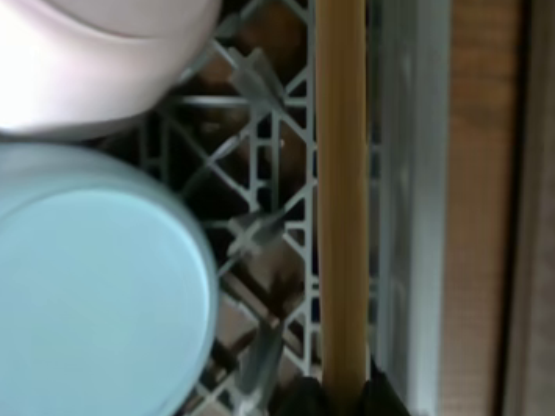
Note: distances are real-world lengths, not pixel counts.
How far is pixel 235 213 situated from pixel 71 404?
0.355ft

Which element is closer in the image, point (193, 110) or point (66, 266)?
point (66, 266)

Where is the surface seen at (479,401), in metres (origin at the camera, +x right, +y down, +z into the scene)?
(0.101, 0.097, 0.241)

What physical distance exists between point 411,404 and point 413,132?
81mm

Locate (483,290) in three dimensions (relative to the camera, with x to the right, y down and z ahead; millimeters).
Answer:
(102, 40, 239)

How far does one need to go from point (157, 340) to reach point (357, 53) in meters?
0.131

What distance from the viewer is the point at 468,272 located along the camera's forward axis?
0.240 meters

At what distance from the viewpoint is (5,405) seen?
0.145 metres

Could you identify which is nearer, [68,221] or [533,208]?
[68,221]

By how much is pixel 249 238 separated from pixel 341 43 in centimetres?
16.6

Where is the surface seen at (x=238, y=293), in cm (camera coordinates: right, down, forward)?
(-1.8, 4.0, 23.8)

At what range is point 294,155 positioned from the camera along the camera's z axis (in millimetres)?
233

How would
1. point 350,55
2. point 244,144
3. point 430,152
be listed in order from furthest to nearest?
point 244,144
point 430,152
point 350,55

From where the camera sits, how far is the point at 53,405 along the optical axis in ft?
0.502

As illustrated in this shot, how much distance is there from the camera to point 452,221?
0.786 feet

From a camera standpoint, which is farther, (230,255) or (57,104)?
(230,255)

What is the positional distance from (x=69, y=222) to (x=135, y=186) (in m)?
0.024

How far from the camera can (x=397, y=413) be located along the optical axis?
7.5cm

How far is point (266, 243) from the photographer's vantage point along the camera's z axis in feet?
0.775

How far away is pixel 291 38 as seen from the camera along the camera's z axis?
234 mm

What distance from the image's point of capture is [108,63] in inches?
6.04

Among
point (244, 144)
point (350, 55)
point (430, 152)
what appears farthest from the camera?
point (244, 144)

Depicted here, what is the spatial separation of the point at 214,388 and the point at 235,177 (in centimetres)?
9.7
